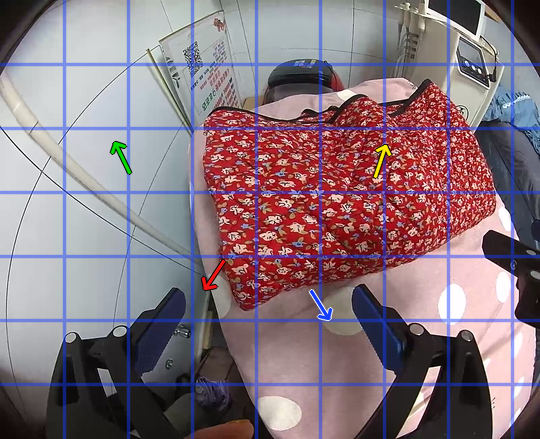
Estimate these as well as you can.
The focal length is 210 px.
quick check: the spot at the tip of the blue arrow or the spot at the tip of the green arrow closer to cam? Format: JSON {"value": "spot at the tip of the blue arrow"}
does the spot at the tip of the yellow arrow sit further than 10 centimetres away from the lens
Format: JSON {"value": true}
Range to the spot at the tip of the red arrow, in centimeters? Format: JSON {"value_cm": 89.8}
